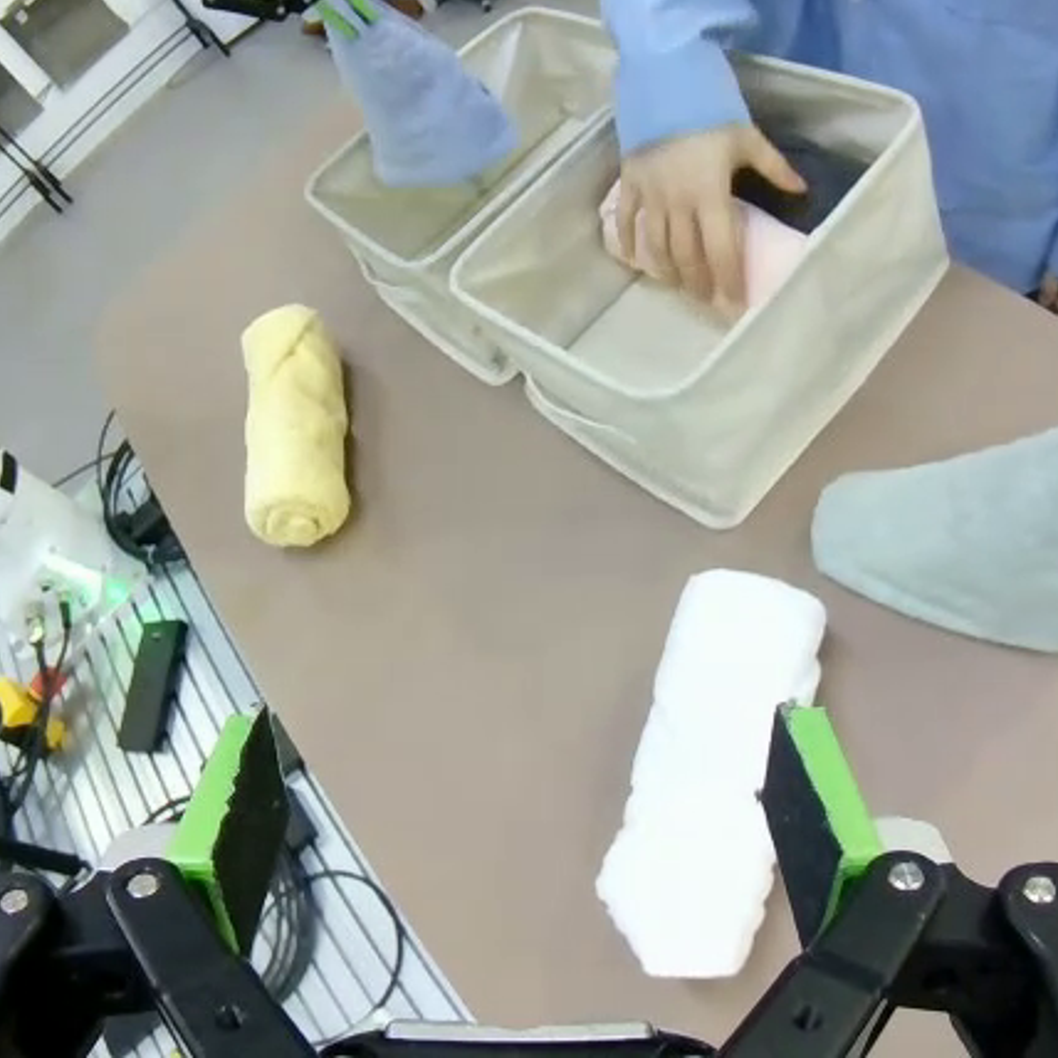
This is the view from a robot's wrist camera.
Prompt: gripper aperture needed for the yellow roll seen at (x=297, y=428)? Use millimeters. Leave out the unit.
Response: 86

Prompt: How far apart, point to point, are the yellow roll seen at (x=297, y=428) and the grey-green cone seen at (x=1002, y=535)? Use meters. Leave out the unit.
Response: 0.52

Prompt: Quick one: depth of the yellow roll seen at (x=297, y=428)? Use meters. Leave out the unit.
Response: 0.70

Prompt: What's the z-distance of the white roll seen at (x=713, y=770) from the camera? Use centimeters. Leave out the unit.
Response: 43

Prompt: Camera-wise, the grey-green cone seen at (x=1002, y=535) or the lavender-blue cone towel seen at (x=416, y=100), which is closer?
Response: grey-green cone

